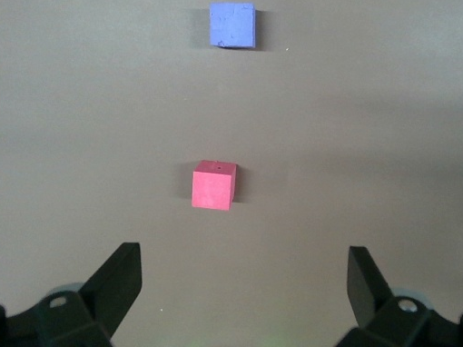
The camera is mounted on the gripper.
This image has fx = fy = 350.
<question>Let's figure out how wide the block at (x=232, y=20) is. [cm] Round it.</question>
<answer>6</answer>
